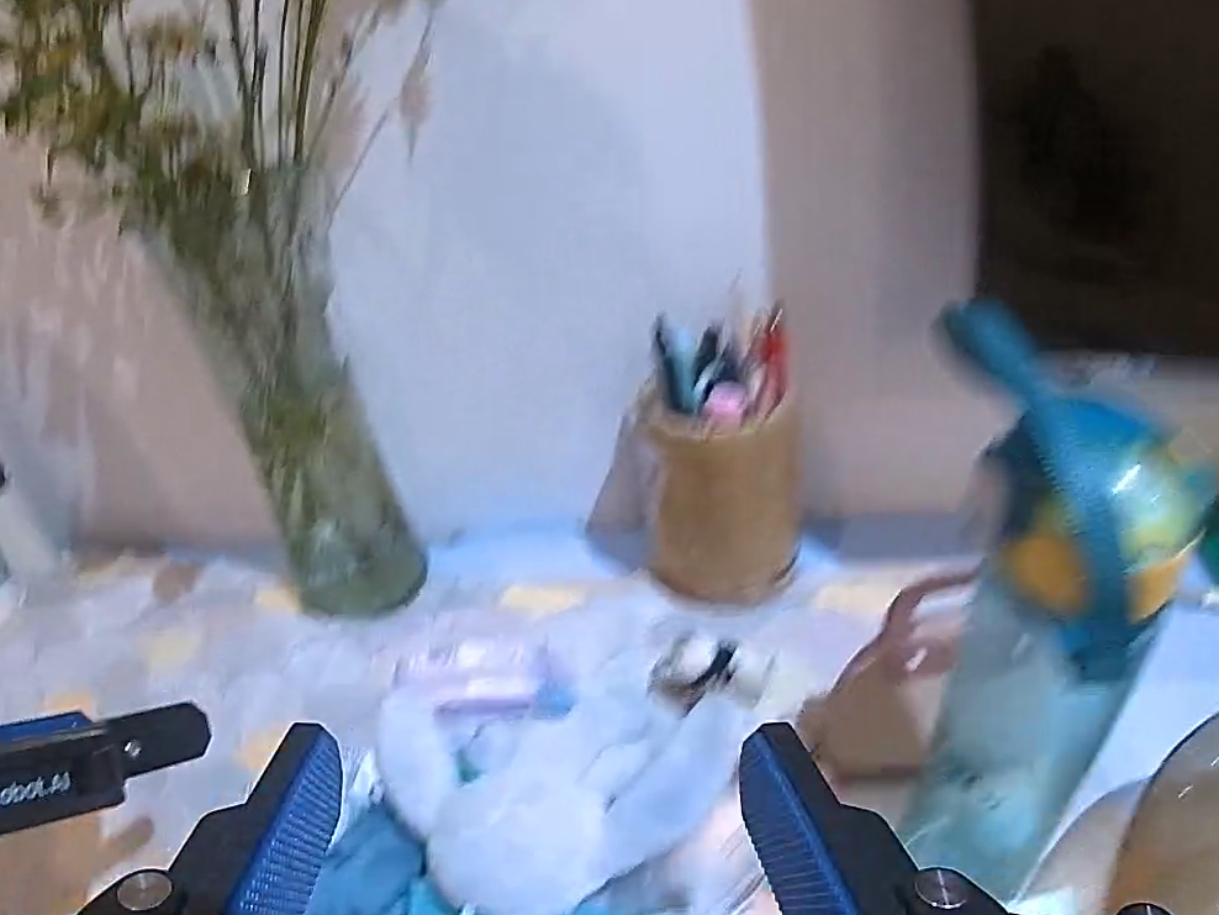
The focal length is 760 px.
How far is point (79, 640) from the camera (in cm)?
50.7
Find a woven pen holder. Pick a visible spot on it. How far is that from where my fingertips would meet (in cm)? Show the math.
Where the fingertips would meet: at (540, 749), depth ≈ 12.9 cm
Woven pen holder: at (727, 487), depth ≈ 38.7 cm
Forward = object depth - fingertip depth = 38.7 - 12.9 = 25.8 cm
Right of the fingertips ≈ 9.9 cm
Down from the fingertips ≈ -6.4 cm
Total distance = sqrt(forward^2 + right^2 + down^2) = sqrt(25.8^2 + 9.9^2 + (-6.4)^2) = 28.4 cm
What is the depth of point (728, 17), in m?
0.32
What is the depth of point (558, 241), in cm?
41.3
